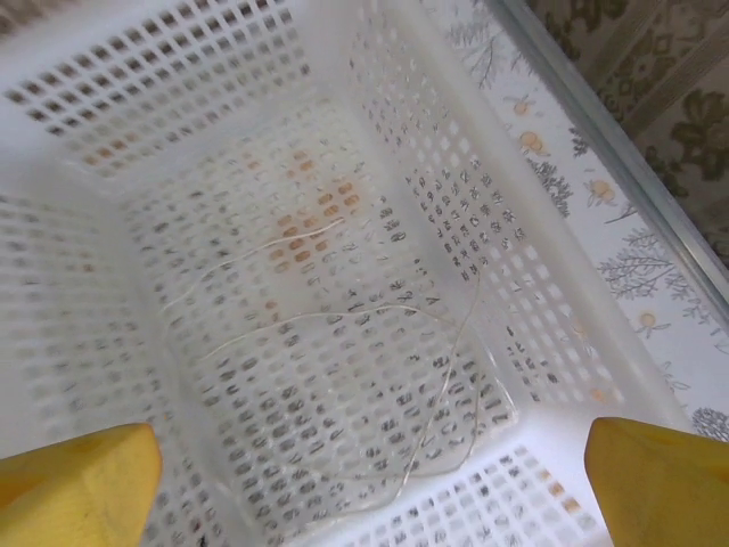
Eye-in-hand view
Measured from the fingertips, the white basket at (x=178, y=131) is 284 millimetres away.
